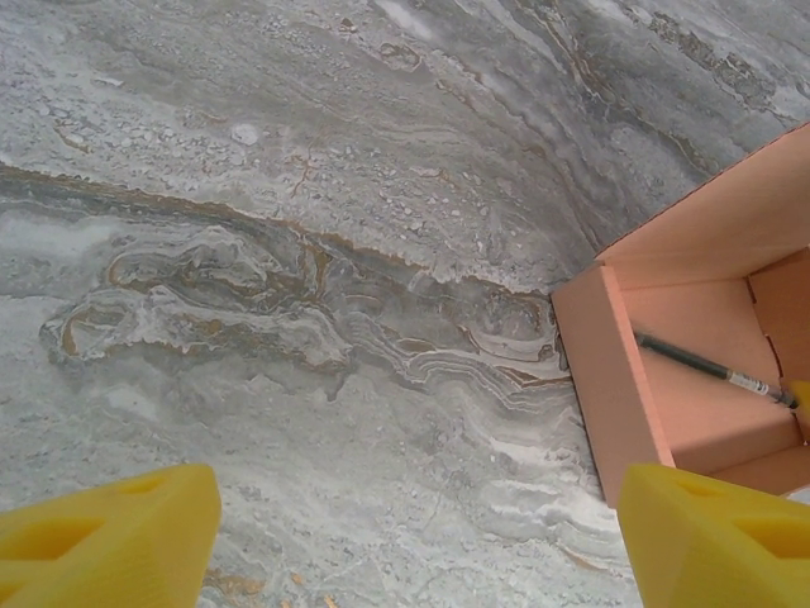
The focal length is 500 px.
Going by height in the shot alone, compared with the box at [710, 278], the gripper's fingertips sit lower.
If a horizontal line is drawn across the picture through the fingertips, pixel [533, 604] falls below it.
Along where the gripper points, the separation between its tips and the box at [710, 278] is 19.2 cm.
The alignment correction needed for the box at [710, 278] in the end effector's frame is 16.6 cm to the right and 3.5 cm down.
